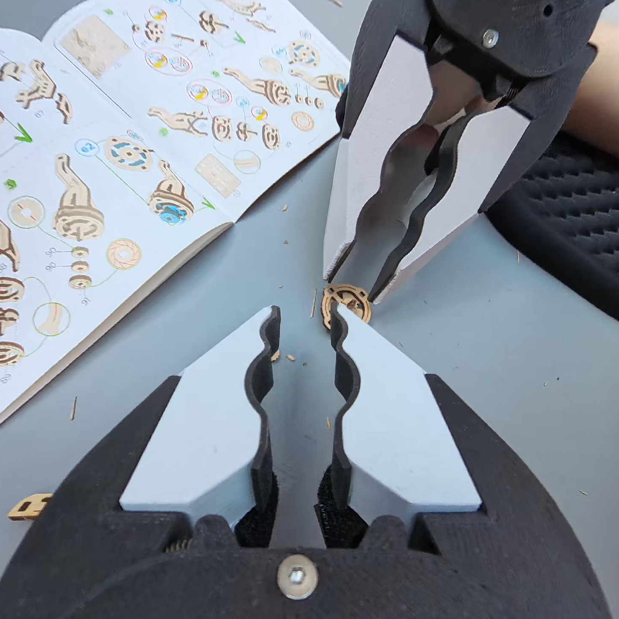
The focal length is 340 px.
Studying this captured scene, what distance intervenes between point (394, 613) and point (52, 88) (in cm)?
24.3

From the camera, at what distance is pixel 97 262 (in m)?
0.159

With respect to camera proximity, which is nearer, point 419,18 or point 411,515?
point 411,515

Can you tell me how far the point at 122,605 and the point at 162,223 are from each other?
6.19 inches

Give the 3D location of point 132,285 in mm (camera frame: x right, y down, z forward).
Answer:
(-82, -10, 159)

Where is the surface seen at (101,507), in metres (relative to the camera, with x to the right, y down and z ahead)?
(-0.039, 0.037, 0.060)

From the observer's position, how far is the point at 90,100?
7.39 inches

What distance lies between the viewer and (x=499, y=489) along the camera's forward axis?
63 mm

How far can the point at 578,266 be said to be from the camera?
0.787 ft

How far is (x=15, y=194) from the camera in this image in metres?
0.158

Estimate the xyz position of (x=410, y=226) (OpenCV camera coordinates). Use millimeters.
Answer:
(51, -41, 180)

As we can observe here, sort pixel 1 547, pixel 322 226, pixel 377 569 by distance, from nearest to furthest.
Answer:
pixel 377 569 < pixel 1 547 < pixel 322 226

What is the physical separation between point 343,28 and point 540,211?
0.626 ft

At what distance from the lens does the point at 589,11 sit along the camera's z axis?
0.145 m

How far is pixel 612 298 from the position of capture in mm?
244

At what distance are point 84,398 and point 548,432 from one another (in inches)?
10.39

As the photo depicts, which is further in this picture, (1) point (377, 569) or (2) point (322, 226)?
(2) point (322, 226)

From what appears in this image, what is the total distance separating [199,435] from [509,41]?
184 millimetres

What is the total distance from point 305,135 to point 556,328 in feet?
0.697

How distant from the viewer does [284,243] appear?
0.667 ft

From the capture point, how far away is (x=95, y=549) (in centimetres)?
5.4

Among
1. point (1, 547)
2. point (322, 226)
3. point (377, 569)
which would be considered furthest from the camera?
point (322, 226)
